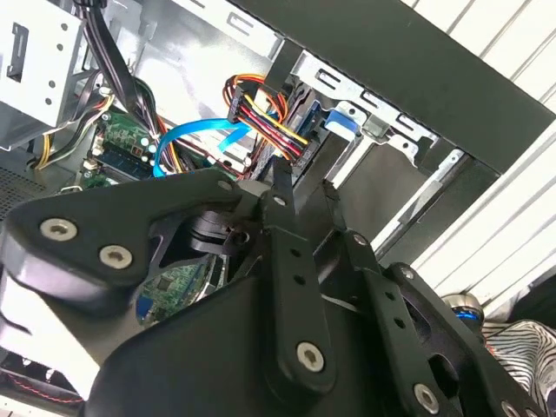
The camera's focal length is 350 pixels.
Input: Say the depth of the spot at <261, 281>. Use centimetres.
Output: 8.5 centimetres
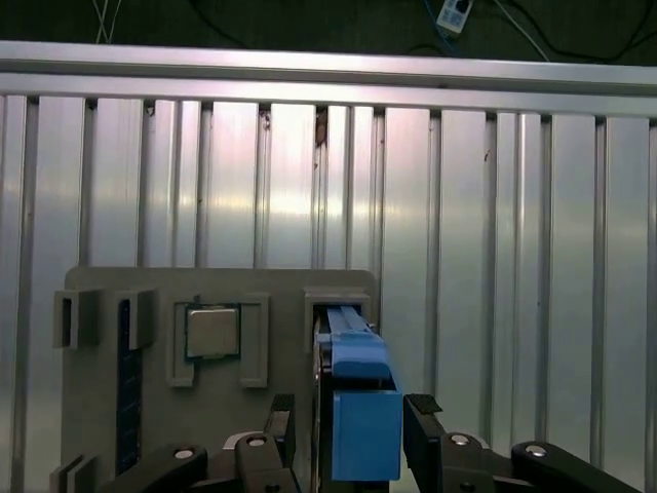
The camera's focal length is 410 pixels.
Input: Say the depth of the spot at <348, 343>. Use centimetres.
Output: 13.0 centimetres
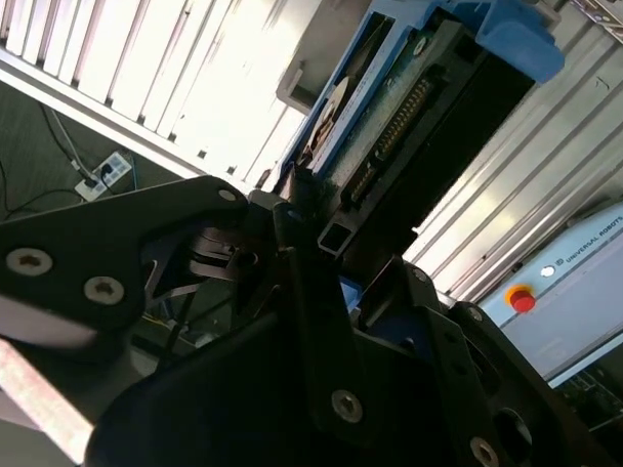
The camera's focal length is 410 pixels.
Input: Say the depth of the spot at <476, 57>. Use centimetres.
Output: 9.8 centimetres
